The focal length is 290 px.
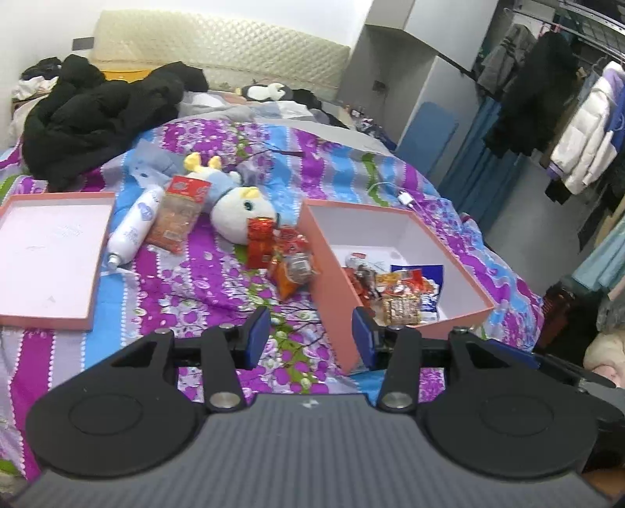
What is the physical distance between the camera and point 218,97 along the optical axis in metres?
1.166

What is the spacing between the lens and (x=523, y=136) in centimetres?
122.2

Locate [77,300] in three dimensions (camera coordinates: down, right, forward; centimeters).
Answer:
(9.1, -38.9, 36.3)

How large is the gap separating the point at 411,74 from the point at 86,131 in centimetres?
217.1

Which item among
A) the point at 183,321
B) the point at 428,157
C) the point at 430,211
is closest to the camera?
the point at 183,321

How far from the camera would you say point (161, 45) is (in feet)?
4.527

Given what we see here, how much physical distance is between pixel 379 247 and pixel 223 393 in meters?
0.738

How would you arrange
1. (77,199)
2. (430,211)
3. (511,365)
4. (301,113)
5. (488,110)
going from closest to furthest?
(511,365) < (77,199) < (430,211) < (301,113) < (488,110)

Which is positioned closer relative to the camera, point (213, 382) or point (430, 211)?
point (213, 382)

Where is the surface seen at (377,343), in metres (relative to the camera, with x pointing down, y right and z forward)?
(0.037, 0.025, 0.105)

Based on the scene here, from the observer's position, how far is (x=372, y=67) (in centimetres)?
204.1

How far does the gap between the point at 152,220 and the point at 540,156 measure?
2578 mm

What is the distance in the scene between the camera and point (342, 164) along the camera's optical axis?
96.1 centimetres

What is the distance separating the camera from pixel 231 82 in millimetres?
1744

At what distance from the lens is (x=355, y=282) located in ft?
1.756

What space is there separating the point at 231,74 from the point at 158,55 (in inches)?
21.31

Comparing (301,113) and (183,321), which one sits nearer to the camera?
(183,321)

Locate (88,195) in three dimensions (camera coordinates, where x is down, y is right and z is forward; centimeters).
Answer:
(-11.7, -51.6, 52.5)

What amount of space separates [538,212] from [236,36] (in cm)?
264.9

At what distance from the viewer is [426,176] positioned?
1921 mm

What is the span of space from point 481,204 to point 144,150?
100.45 inches

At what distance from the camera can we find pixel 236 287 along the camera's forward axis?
0.517m

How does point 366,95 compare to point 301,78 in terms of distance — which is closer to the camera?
point 301,78
